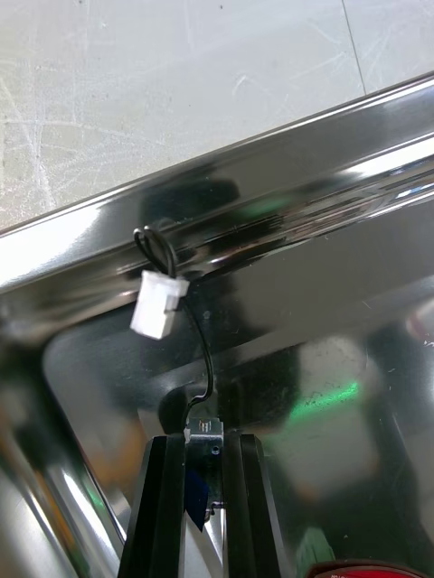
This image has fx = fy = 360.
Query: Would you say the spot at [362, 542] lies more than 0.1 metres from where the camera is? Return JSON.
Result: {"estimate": true}
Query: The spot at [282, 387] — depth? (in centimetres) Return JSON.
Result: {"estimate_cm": 11.3}
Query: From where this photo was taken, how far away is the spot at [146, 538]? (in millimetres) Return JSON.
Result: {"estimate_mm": 71}
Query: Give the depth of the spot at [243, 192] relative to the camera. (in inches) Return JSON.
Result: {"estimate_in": 2.9}
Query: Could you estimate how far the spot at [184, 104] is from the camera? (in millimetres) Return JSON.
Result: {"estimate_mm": 99}
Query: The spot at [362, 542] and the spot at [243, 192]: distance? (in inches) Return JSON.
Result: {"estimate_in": 5.3}
